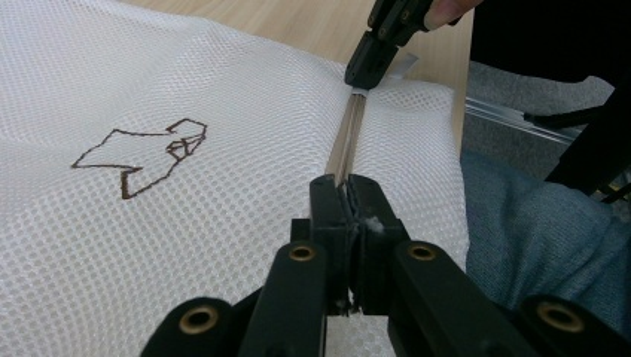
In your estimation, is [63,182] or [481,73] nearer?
[63,182]

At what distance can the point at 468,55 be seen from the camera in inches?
12.05

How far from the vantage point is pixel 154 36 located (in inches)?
10.40

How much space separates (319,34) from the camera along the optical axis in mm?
295

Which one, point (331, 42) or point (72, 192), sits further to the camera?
point (331, 42)

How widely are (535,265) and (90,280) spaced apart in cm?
30.5

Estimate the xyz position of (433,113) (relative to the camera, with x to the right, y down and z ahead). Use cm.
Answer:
(8.8, -4.8, 23.9)

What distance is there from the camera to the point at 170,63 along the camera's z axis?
0.246m

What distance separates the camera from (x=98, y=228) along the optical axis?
6.89 inches

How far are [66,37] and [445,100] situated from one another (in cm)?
29.9

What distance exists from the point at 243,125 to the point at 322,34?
132mm

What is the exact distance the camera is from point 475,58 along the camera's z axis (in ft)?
4.412

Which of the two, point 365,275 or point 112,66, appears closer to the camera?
point 365,275

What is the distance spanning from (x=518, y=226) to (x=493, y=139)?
1.153 meters

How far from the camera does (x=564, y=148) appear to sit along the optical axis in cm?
129.0

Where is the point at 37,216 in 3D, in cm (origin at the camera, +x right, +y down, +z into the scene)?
(-15.0, 2.0, 17.3)

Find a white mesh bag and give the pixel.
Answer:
(222,97)

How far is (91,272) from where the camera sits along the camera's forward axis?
0.164m
